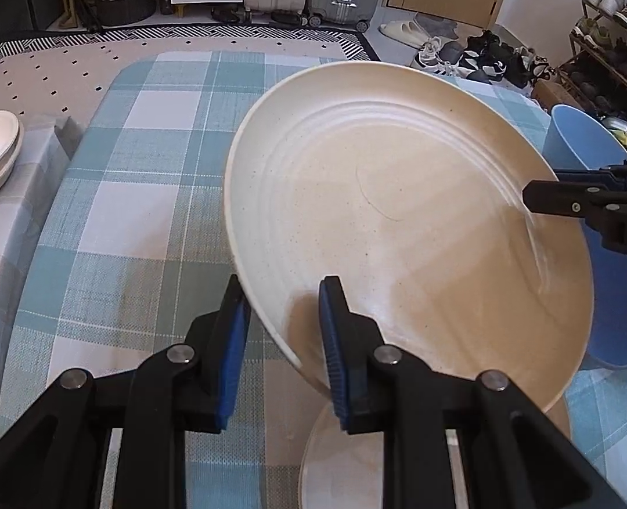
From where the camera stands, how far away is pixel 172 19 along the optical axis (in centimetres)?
159.9

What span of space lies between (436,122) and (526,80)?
7.134ft

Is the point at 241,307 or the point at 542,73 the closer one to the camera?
the point at 241,307

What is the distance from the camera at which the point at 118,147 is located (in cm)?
34.7

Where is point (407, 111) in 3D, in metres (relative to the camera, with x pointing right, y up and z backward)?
(0.063, 0.091, -0.213)

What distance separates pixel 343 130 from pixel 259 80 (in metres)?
0.327

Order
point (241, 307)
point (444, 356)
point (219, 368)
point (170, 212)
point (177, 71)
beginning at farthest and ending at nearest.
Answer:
point (177, 71)
point (170, 212)
point (444, 356)
point (241, 307)
point (219, 368)

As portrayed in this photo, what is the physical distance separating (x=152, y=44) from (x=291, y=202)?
5.837ft

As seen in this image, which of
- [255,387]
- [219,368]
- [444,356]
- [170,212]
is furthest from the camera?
[170,212]

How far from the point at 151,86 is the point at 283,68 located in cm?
20.1

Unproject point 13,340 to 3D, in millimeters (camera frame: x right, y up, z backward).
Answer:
(-248, -89, -216)

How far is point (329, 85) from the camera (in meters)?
0.190

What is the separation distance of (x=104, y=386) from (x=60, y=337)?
22.7 centimetres

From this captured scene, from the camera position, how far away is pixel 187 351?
83 mm

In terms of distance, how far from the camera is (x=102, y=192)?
31.2 cm

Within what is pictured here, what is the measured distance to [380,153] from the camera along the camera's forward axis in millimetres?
199

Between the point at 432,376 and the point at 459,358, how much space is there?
0.100 metres

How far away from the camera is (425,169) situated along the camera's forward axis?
20.6 centimetres

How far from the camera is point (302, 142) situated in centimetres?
17.9

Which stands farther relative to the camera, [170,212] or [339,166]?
[170,212]

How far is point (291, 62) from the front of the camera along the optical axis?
0.494 m

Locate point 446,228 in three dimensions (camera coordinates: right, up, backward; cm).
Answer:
(7.8, 1.3, -19.7)

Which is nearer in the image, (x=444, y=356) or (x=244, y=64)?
(x=444, y=356)
